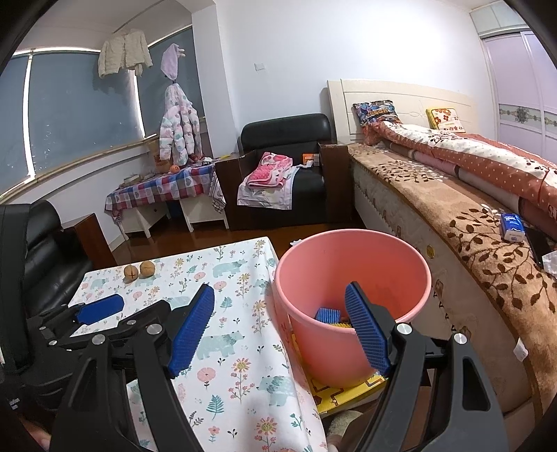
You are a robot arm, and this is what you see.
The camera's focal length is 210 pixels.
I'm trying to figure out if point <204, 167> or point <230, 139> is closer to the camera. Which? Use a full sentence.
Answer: Comparing how far point <204, 167> and point <230, 139> are from the camera, the nearer is point <204, 167>.
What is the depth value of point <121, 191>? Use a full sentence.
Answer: From the viewpoint of this photo, point <121, 191> is 1.61 m away.
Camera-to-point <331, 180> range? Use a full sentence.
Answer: From where the picture was taken, point <331, 180> is about 1.36 m away.
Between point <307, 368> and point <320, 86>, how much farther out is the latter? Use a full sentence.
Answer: Point <320, 86> is farther from the camera than point <307, 368> by 1.35 m.
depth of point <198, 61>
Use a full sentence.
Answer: The distance from the camera to point <198, 61> is 1.54 m.
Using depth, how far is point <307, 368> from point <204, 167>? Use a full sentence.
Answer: A string stretched from point <307, 368> to point <204, 167> would measure 1.47 m.
